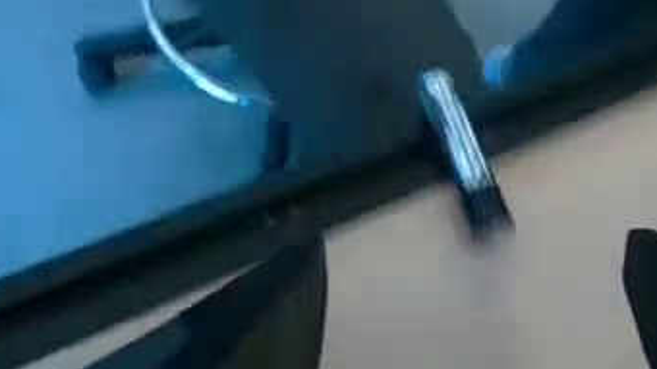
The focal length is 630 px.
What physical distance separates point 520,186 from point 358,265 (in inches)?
1.74

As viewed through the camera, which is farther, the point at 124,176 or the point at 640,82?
the point at 124,176

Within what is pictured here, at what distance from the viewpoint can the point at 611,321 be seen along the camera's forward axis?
13.6 cm

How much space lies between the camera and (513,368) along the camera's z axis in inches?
5.22

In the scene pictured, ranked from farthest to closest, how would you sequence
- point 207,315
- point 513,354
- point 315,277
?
point 513,354
point 315,277
point 207,315

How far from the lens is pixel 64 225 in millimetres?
894

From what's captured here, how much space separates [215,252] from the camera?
0.146 meters

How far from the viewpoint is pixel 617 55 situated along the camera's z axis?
165mm

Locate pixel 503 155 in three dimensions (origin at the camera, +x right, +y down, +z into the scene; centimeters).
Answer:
(4.3, -0.7, 15.3)

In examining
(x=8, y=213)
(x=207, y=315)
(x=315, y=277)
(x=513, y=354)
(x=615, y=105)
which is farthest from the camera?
(x=8, y=213)

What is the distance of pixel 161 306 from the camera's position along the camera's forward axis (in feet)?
0.466

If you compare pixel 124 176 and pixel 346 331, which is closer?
pixel 346 331

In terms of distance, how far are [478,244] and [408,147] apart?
0.096 feet

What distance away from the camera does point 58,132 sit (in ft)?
3.110

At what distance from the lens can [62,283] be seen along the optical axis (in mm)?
141

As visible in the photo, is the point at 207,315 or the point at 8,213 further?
the point at 8,213

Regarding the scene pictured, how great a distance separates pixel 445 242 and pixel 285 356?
64 mm

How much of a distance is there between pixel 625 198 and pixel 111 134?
88.5 centimetres

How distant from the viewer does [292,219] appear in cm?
14.8

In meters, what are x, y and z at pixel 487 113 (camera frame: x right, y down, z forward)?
(0.041, -0.018, 0.157)

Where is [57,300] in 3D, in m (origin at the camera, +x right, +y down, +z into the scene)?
(-0.056, 0.024, 0.142)

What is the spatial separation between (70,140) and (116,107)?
7.7 centimetres

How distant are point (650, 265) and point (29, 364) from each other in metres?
0.120
